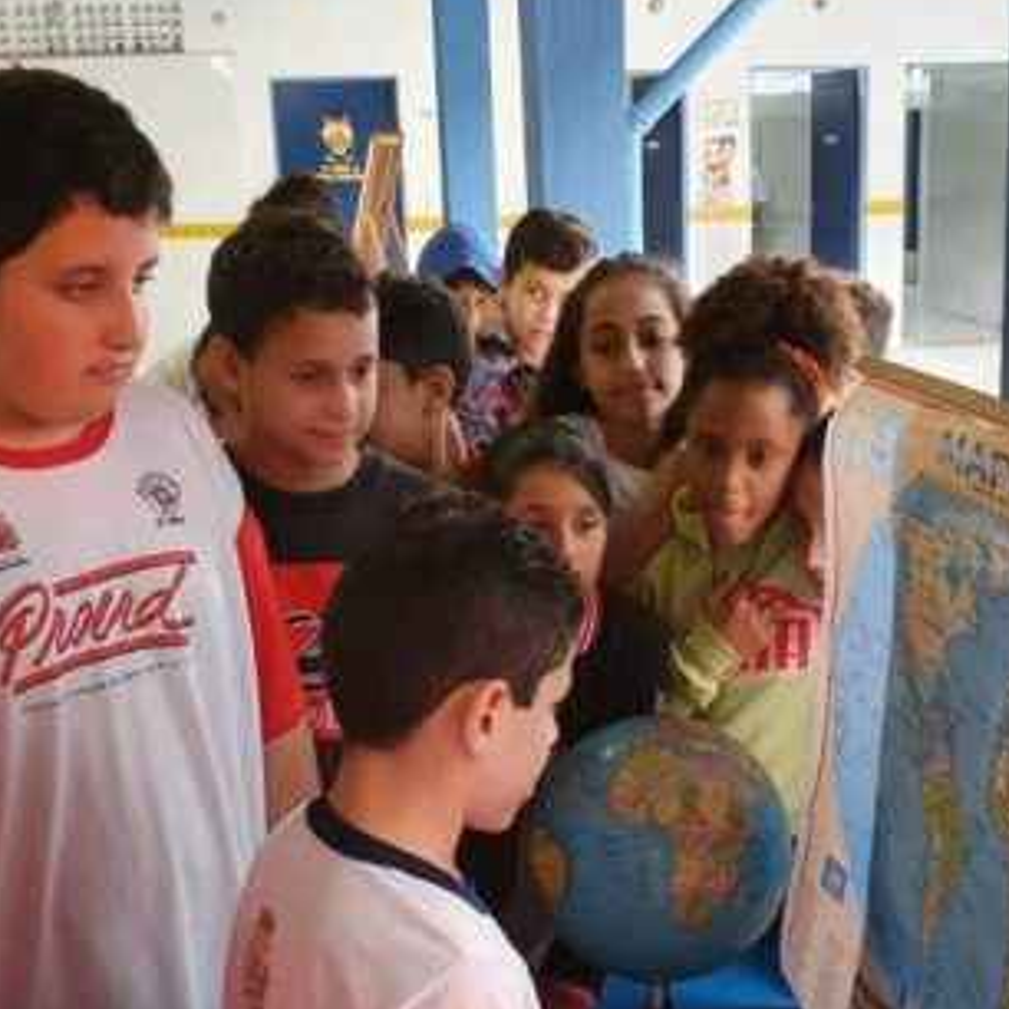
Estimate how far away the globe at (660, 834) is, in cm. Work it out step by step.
Edges: (656, 715), (656, 987)
True span: about 30.5 cm
Apparent span = 987 - 715 = 272 px
Focal length: about 1600 px
Depth = focal length * true span / apparent span = 1600 * 30.5 / 272 = 179.4 cm
